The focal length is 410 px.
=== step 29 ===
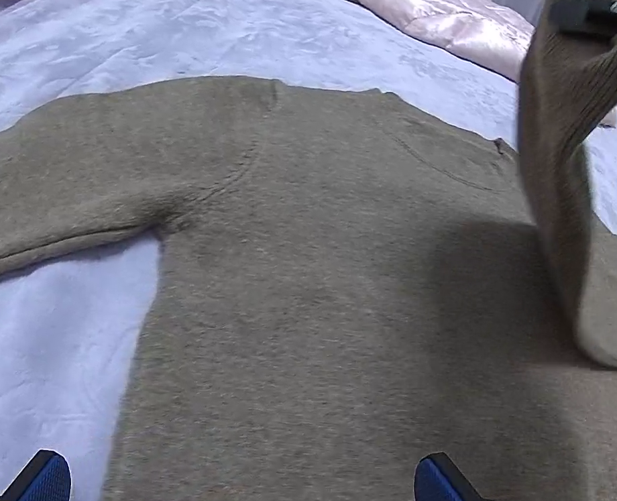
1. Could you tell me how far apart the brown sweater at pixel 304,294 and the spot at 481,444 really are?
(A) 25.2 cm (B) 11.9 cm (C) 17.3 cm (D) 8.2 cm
B
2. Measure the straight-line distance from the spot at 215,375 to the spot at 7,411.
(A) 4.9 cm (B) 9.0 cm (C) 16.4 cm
B
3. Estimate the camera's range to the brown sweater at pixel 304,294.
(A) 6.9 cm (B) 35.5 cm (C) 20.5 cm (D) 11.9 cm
C
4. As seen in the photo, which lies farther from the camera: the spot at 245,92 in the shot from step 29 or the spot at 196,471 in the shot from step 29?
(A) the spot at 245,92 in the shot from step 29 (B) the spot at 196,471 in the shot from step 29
A
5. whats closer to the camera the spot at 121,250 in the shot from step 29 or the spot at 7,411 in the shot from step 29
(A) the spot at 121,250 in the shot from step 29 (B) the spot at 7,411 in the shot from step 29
B
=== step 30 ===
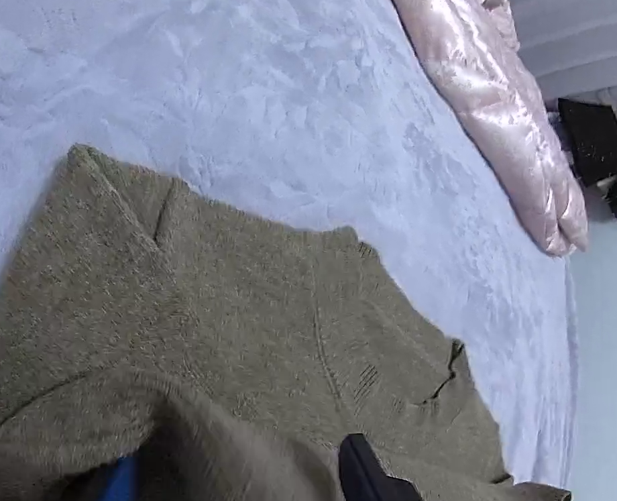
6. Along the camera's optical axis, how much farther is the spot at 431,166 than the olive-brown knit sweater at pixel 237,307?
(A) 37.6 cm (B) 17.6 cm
B
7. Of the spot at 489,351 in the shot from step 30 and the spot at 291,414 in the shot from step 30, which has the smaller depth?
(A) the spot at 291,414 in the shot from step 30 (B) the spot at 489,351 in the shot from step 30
A
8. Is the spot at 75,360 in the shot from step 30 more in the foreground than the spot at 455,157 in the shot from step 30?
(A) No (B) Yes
B
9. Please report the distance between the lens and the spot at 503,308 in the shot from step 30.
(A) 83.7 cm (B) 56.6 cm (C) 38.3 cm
C
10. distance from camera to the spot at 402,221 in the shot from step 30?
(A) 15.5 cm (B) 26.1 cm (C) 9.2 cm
B
